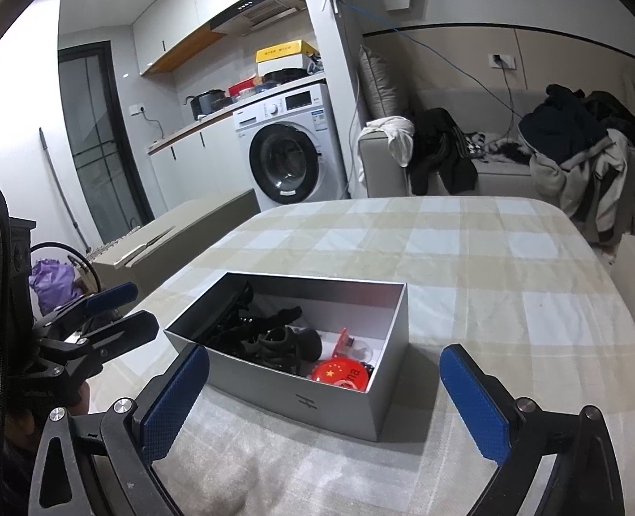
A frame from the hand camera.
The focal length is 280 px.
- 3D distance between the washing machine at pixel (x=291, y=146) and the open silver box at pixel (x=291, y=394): 147.0 centimetres.
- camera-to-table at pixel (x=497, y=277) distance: 26.1 centimetres.
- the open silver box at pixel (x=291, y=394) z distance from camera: 15.4 centimetres.
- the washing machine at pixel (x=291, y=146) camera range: 143.9 centimetres.
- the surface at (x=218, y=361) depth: 17.8 centimetres.
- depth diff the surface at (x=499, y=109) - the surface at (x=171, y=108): -100.8 centimetres.
